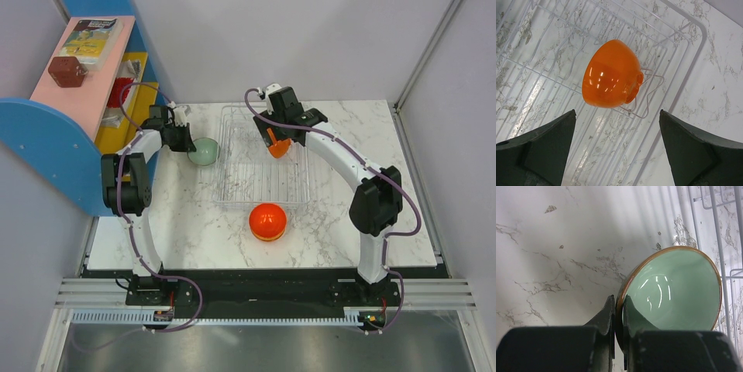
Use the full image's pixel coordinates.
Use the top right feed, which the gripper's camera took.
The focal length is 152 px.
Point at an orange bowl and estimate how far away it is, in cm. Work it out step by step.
Pixel: (611, 79)
Opposite edges: (600, 107), (627, 46)
Size in the image = √((627 − 600)² + (107 − 46)²) = 67 px
Real size ≈ 10.2 cm
Depth = focal length × real size / size in the image = 152 × 10.2 / 67 = 23.1 cm
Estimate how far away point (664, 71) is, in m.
0.35
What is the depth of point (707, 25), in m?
0.37
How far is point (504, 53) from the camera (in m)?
0.28
